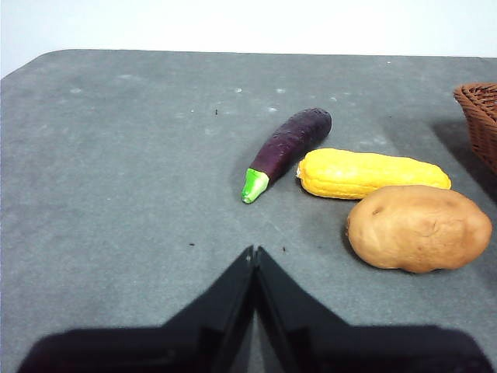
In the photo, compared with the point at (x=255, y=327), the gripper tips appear higher.
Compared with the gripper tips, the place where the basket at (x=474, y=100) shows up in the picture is higher.
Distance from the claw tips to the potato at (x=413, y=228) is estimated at 14 cm.
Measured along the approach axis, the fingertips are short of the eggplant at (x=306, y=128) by 25 cm.
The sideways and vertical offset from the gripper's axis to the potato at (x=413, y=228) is 10 cm right and 3 cm down.
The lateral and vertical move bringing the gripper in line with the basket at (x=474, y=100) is 22 cm right and 3 cm up.
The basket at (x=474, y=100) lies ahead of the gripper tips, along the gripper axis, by 25 cm.
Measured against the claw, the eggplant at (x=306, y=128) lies right.
